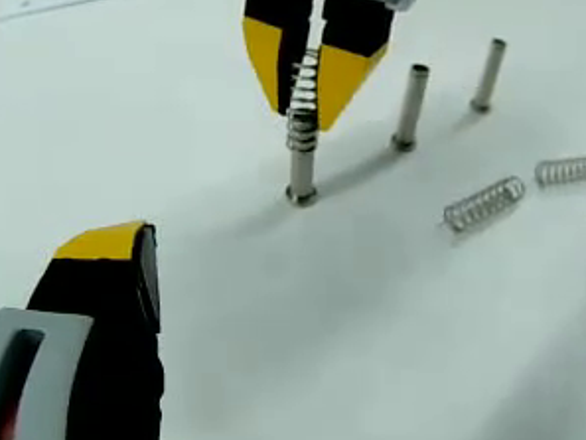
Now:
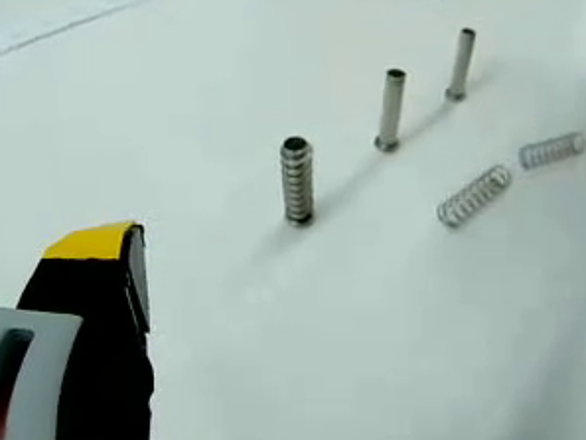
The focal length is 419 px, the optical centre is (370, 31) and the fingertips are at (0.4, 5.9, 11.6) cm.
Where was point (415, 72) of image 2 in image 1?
[442, 79]
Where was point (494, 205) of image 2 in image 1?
[504, 217]
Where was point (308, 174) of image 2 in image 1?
[313, 150]
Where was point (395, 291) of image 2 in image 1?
[389, 286]
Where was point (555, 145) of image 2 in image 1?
[574, 165]
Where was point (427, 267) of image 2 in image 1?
[428, 270]
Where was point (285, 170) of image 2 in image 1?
[291, 144]
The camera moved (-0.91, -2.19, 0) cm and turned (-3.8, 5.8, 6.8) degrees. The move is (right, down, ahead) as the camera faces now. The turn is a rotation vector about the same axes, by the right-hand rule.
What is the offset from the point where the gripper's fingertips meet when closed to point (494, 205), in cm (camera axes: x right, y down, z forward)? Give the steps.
Match in image 1: (504, 217)
Lens distortion: large, but it has little effect on this depth
With the camera's turn undone = (504, 217) rotated by (3.8, -5.8, -6.8) degrees = (474, 166)
Shift in y = 166 - 205 = -39 px
Pixels from centre = 166 - 31 = 135 px
Depth = (focal length · move down - pixels from centre · move ahead) / shift = (419 · (-2.19) - 135 · 0) / (-39) = (-917.61 - 0) / (-39) = -917.61 / (-39) = 23.5 cm
Right of the camera ≈ 7.6 cm
Down from the camera ≈ 10.8 cm
Offset = (right, down, depth) - fingertips = (7.6, 10.8, 23.5) - (0.4, 5.9, 11.6) = (7.2, 4.9, 11.9) cm
Between the fingers? no
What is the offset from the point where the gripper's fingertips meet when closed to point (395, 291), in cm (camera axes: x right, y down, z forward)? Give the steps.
Match in image 1: (389, 286)
Lens distortion: too large to triangulate
Depth ≈ 17.9 cm
Right of the camera ≈ 1.2 cm
Down from the camera ≈ 12.9 cm
Offset = (right, down, depth) - fingertips = (1.2, 12.9, 17.9) - (0.4, 5.9, 11.6) = (0.8, 7.0, 6.3) cm
Between the fingers? no
